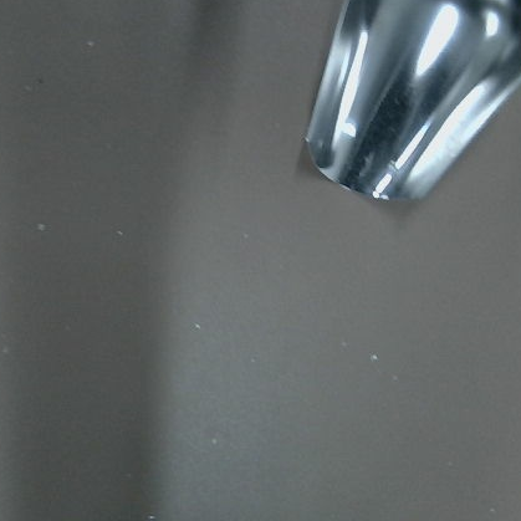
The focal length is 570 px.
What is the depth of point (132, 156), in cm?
31.3
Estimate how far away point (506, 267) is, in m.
0.327
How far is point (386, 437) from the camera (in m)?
0.337
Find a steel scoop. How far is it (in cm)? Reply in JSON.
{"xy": [447, 24], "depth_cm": 27.8}
